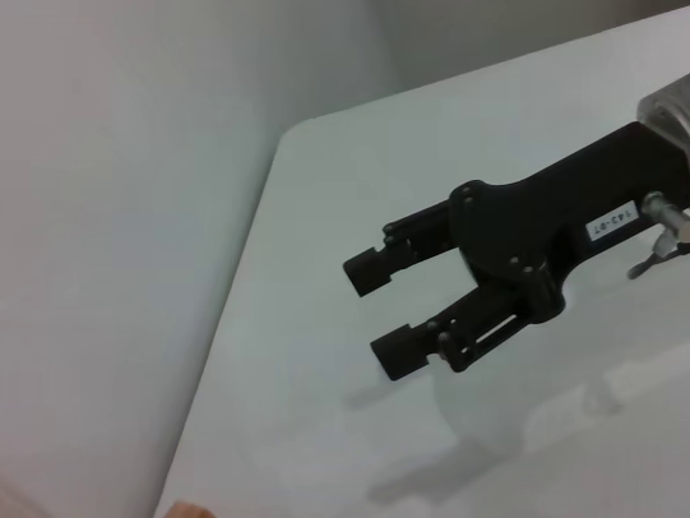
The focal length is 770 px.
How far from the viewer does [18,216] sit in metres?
0.40

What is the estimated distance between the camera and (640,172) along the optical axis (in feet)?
0.92

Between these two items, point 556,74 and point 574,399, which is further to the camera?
point 556,74

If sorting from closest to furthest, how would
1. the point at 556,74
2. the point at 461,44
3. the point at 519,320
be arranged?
the point at 519,320
the point at 556,74
the point at 461,44

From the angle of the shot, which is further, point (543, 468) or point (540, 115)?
point (540, 115)

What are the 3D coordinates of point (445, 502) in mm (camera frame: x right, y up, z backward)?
(44, -107, -343)

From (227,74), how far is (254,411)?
12.56 inches

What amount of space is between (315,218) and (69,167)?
172 mm

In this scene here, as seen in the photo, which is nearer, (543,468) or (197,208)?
(543,468)

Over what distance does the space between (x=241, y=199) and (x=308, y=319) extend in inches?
7.05

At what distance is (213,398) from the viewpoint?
1.495 ft

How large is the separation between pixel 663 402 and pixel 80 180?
0.33m

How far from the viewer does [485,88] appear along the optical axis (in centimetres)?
57.6

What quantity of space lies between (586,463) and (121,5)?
40.5 cm

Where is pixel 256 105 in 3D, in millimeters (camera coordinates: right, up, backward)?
(-77, 135, -682)

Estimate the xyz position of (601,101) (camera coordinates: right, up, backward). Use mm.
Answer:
(166, 102, -506)

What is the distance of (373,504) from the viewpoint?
0.36m

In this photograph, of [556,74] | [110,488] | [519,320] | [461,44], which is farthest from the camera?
[461,44]

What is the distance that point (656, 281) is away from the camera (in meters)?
0.38

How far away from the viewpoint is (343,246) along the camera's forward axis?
50.8cm

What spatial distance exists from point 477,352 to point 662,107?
111mm

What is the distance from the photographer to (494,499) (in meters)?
0.33

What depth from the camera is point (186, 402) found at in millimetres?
489
